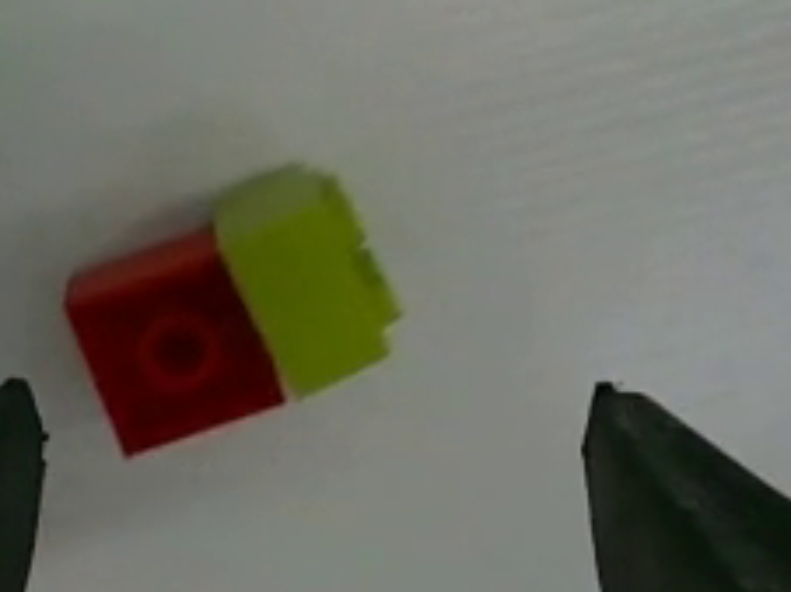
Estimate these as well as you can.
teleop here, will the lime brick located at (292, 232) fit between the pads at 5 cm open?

Yes.

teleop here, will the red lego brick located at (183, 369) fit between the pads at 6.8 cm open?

Yes.

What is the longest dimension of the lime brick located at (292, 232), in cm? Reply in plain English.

The longest measurement of the lime brick located at (292, 232) is around 4.0 cm.

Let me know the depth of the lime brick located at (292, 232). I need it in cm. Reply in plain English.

Seen from the camera, the lime brick located at (292, 232) lies at a depth of 23.4 cm.

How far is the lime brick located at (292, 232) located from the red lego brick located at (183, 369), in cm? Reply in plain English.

Between the lime brick located at (292, 232) and the red lego brick located at (183, 369), the distance is 3.4 cm.

